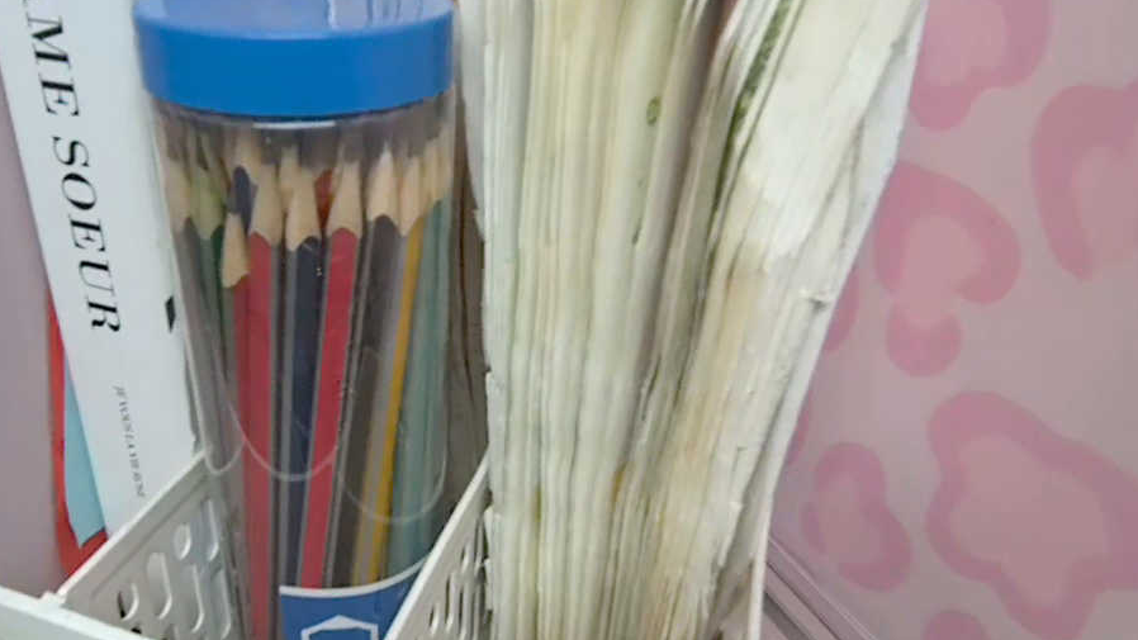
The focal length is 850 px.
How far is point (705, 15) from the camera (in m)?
0.163
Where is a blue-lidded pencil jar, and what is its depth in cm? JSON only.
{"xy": [292, 71], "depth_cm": 15.7}
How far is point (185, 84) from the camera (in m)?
0.162
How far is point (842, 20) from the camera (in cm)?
15.6
